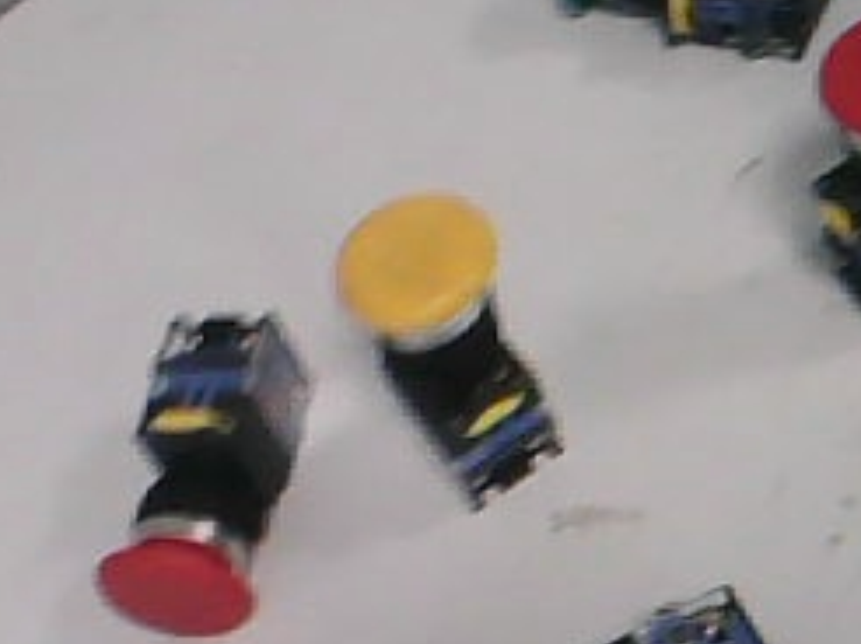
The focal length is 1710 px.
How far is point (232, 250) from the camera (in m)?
0.501
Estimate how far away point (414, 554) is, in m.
0.433
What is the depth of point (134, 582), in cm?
40.5
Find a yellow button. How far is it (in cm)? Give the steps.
Pixel: (421, 257)
Endpoints: (343, 300), (490, 227)
Apparent span = √((490 - 343)² + (300 - 227)²) = 164 px
Physical span ≈ 3.8 cm
Depth = focal length × physical span / apparent span = 1710 × 3.8 / 164 = 39.6 cm
